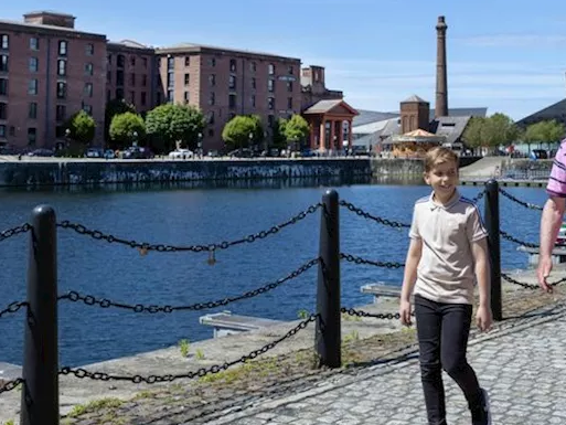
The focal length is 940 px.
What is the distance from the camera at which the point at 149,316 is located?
21.4 meters

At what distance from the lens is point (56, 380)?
6079 mm

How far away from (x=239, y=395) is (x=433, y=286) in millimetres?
2311

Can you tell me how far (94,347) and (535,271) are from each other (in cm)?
817

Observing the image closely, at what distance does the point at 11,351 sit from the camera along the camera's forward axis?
18.3 m

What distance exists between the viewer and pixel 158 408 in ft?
22.9

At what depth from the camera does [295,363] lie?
330 inches

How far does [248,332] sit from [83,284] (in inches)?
689

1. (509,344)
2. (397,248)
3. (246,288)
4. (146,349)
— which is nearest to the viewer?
(509,344)

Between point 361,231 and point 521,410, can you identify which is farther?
point 361,231

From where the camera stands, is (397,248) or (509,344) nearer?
(509,344)

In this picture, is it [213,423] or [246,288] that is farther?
[246,288]

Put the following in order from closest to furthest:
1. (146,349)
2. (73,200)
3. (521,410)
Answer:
(521,410) → (146,349) → (73,200)

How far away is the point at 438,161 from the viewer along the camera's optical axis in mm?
5574

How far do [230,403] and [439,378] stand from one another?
201cm

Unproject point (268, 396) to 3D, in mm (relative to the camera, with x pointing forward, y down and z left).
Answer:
(7172, 1385, 97)

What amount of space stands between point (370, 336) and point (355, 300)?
1135 centimetres

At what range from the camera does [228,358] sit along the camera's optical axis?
8964 millimetres

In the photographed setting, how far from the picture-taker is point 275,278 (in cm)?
2673

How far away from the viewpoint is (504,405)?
6621 millimetres

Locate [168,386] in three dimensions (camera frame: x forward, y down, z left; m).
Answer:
(7.75, 1.39, 0.90)

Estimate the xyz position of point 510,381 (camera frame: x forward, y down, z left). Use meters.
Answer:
(7.35, 1.35, -1.81)

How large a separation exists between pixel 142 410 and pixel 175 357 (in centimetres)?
205
